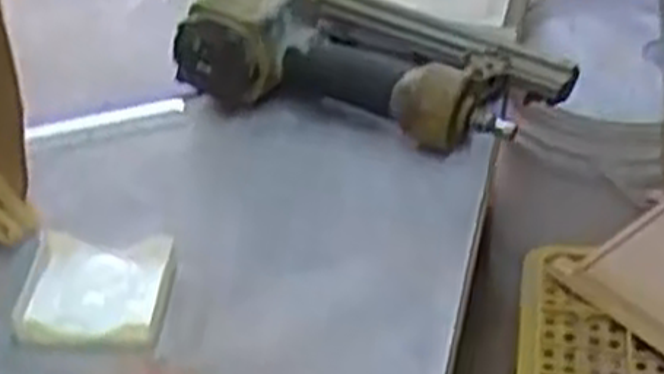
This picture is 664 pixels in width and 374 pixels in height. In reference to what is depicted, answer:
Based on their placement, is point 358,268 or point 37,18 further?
point 37,18

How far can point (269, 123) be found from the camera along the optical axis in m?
0.737

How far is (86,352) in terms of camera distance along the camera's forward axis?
0.581 meters

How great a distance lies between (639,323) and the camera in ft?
3.560

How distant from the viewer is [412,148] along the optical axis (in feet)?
2.316

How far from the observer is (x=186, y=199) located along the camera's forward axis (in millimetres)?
670

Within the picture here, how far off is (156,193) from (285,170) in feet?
0.261

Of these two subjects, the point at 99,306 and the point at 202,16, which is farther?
the point at 202,16

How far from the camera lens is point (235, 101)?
0.737 metres

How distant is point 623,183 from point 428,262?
2.384 feet

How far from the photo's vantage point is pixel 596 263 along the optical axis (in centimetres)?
114.2

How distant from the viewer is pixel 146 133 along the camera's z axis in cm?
73.7

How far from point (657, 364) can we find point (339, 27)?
510 mm

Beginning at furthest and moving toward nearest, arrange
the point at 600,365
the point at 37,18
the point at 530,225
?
the point at 530,225
the point at 600,365
the point at 37,18

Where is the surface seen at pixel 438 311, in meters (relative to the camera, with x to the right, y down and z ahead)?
(0.056, 0.066, 0.585)

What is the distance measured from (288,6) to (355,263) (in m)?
0.198

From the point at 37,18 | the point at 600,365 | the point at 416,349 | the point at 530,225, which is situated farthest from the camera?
the point at 530,225

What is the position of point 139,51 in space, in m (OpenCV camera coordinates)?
(-0.143, -0.100, 0.840)

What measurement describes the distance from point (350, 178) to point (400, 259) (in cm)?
7.6

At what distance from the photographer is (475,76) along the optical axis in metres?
0.722

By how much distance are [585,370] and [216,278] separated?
0.543 m

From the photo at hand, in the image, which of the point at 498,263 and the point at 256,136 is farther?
the point at 498,263

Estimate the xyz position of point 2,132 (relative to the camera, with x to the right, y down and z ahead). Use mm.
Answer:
(-185, -31, 637)
